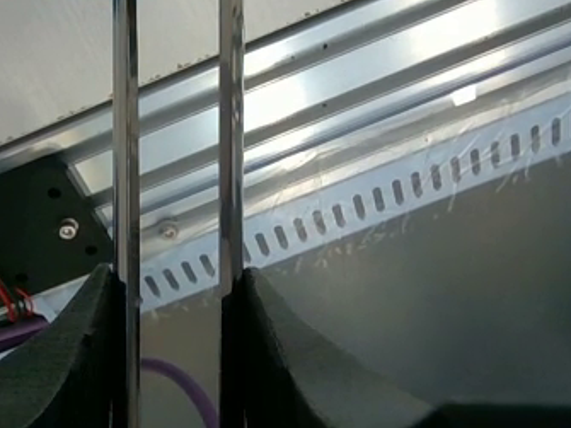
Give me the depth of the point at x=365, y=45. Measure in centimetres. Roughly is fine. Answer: Approximately 31 centimetres.
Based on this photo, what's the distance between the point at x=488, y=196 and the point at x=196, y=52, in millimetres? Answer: Just about 190 millimetres.
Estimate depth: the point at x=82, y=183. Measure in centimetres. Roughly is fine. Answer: Approximately 32 centimetres.
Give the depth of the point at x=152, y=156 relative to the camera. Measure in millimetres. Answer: It's roughly 321 millimetres from the lens.
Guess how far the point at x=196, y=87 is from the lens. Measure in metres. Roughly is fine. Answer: Around 0.30 metres.
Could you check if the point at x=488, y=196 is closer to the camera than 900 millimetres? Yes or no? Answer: Yes
